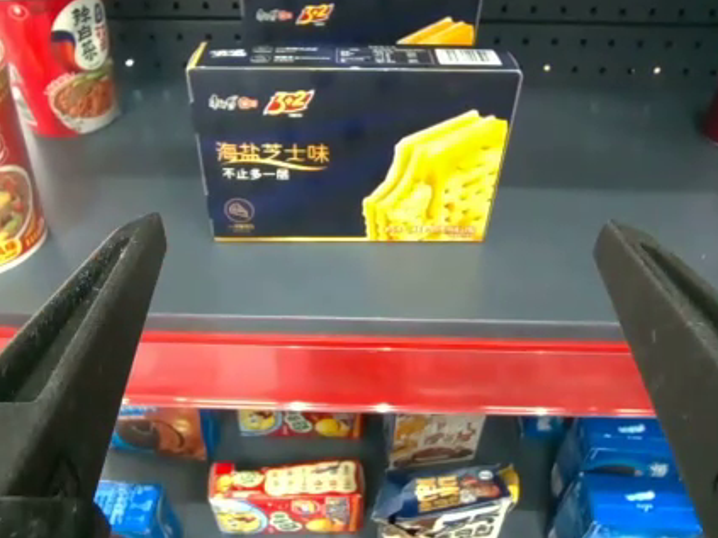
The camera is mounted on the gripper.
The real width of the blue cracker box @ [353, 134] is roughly 10.2 cm.
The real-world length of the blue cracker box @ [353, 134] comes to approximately 15.6 cm.
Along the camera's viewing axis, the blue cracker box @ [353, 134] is 28.0 cm out.
